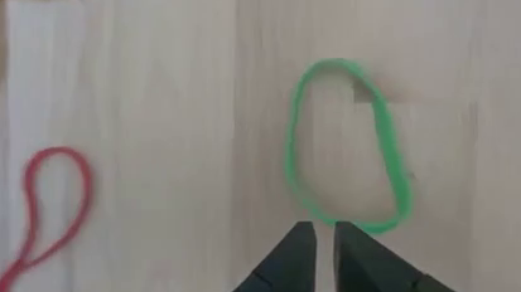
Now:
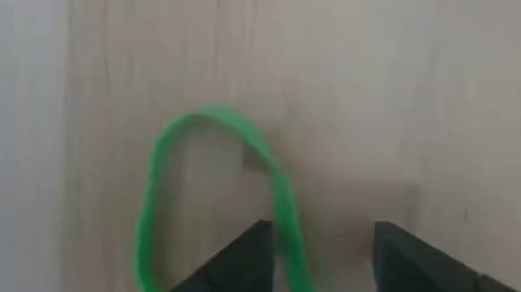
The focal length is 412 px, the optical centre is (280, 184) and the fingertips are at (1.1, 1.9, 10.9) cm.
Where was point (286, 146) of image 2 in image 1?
[384, 83]
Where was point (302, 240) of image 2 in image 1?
[398, 149]
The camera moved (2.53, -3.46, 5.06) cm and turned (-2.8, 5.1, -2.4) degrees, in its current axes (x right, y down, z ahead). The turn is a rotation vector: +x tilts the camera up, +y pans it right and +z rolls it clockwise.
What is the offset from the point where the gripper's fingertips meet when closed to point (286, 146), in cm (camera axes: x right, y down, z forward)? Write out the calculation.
Match in image 1: (384, 83)
Lens distortion: small
Corrected for the turn = (384, 83) rotated by (2.8, -5.1, 2.4) degrees = (351, 67)
Parallax in y = 67 − 146 = -79 px
Pixels from centre = 67 − 184 = -117 px
Depth = (focal length × move down − pixels from centre × move ahead) ÷ parallax = (412 × (-3.46) − (-117) × 5.06) ÷ (-79) = (-1425.52 − (-592.02)) ÷ (-79) = -833.5 ÷ (-79) = 10.6 cm
Right of the camera = (x − centre x) × depth ÷ focal length = (286 − 280) × 10.6 ÷ 412 = 0.2 cm
Down from the camera = (y − centre y) × depth ÷ focal length = (146 − 184) × 10.6 ÷ 412 = -1.0 cm
Offset = (right, down, depth) − fingertips = (0.2, -1.0, 10.6) − (1.1, 1.9, 10.9) = (-0.9, -2.9, -0.3) cm
Would closing now pinch that exact spot? no
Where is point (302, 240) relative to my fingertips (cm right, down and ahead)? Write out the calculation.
Match in image 1: (398, 149)
Lens distortion: small
Corrected for the turn = (398, 149) rotated by (2.8, -5.1, 2.4) degrees = (361, 134)
Parallax in y = 134 − 240 = -106 px
Pixels from centre = 134 − 184 = -50 px
Depth = (focal length × move down − pixels from centre × move ahead) ÷ parallax = (412 × (-3.46) − (-50) × 5.06) ÷ (-106) = (-1425.52 − (-253)) ÷ (-106) = -1172.52 ÷ (-106) = 11.1 cm
Right of the camera = (x − centre x) × depth ÷ focal length = (302 − 280) × 11.1 ÷ 412 = 0.6 cm
Down from the camera = (y − centre y) × depth ÷ focal length = (240 − 184) × 11.1 ÷ 412 = 1.5 cm
Offset = (right, down, depth) − fingertips = (0.6, 1.5, 11.1) − (1.1, 1.9, 10.9) = (-0.5, -0.4, 0.2) cm
Would closing now pinch that exact spot? yes
